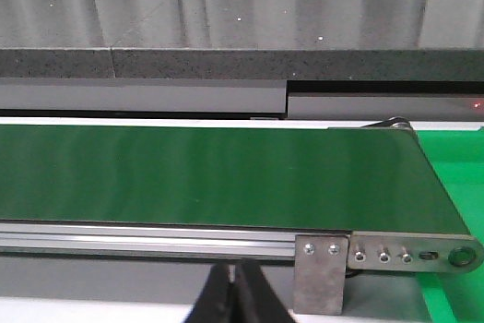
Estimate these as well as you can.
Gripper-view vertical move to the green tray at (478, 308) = Down
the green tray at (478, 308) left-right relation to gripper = Right
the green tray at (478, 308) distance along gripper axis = 16.9 cm
